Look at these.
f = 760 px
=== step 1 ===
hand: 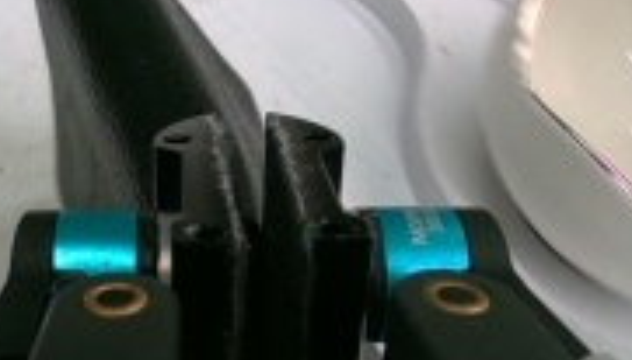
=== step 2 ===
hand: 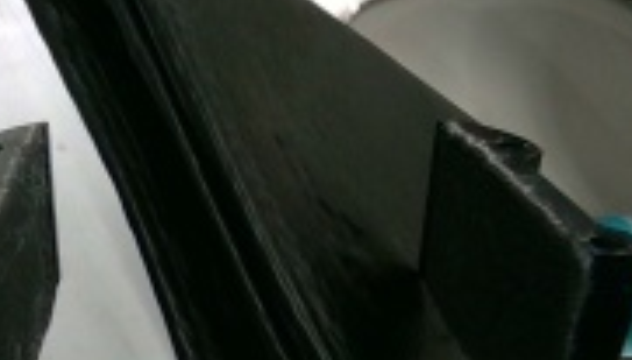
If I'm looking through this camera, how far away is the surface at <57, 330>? Roughly 21.2 cm.
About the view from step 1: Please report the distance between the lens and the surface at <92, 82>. Roughly 15.7 cm.
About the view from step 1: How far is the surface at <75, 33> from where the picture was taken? Roughly 16.6 cm.
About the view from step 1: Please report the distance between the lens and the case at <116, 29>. Roughly 16.1 cm.
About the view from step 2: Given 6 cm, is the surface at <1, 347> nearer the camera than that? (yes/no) No.
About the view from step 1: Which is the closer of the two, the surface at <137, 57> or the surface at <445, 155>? The surface at <137, 57>.
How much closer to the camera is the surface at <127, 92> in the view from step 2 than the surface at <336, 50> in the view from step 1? 21.9 cm.
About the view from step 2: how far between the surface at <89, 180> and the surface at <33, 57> Roughly 5.5 cm.
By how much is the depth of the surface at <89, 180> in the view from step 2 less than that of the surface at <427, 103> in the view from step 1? 5.6 cm.
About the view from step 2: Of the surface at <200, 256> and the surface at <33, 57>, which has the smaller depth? The surface at <200, 256>.
